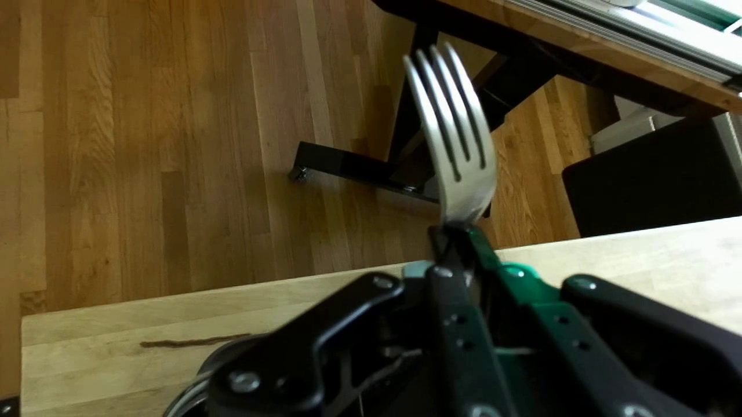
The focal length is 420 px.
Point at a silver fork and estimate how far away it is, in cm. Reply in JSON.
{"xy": [457, 131], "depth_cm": 14.3}
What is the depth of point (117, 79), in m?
1.248
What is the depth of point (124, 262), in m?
1.158
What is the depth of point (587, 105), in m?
1.639
